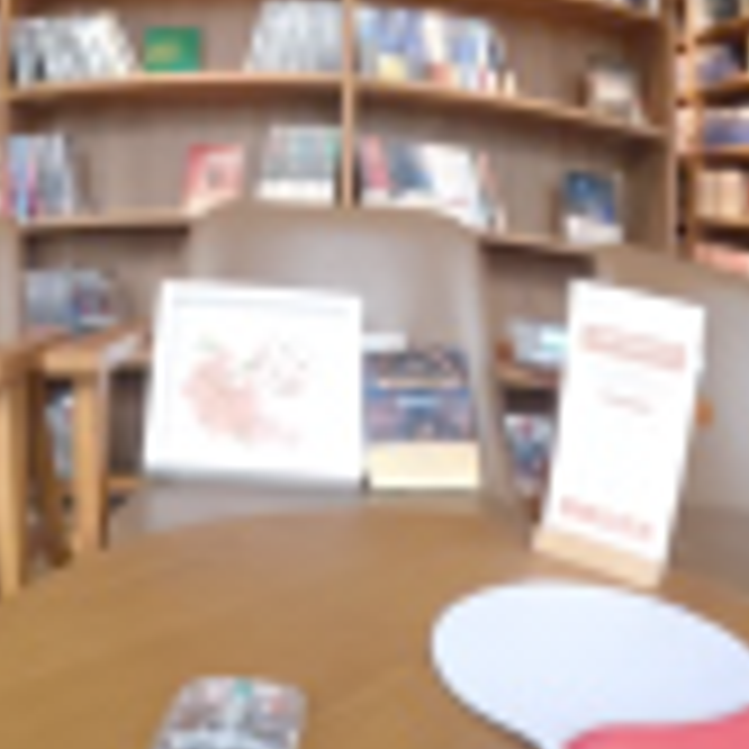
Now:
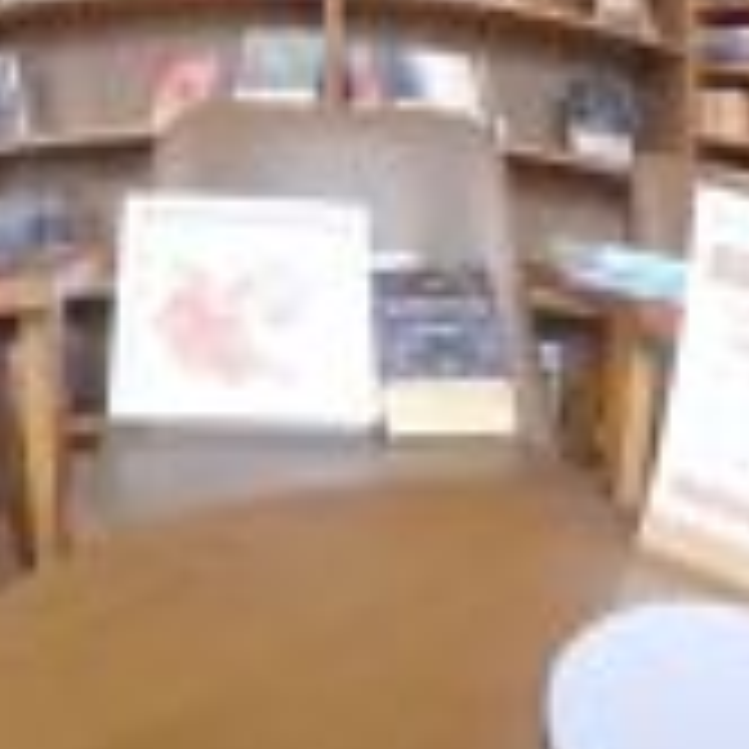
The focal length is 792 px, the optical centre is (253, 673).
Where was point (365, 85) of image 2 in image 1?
[376, 177]
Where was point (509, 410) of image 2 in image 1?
[475, 469]
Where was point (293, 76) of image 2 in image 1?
[312, 168]
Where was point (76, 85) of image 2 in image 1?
[117, 168]
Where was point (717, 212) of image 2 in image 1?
[588, 299]
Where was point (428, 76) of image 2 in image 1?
[433, 169]
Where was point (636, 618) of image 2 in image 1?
[520, 590]
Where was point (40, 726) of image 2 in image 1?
[103, 630]
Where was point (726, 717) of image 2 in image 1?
[571, 646]
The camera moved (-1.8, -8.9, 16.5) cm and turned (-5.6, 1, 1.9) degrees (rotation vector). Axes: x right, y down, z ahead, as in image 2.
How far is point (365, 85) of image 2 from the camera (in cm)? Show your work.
In image 1: (376, 177)
Lens distortion: too large to triangulate
Depth by eye ≈ 138.8 cm
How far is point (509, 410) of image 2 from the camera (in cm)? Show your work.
In image 1: (475, 469)
Lens distortion: too large to triangulate
Depth by eye ≈ 84.2 cm
